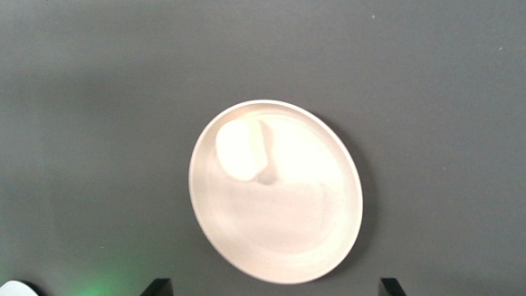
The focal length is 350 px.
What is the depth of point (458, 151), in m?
0.306
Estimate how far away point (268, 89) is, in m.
0.361
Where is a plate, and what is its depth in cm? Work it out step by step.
Location: (276, 188)
Opposite edges: (208, 124), (342, 259)
Apparent size = √((342 − 208)² + (259 − 124)²) = 190 px
True size ≈ 19.8 cm
Distance from the camera = focal length × true size / apparent size = 350 × 19.8 / 190 = 36.5 cm
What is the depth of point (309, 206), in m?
0.369
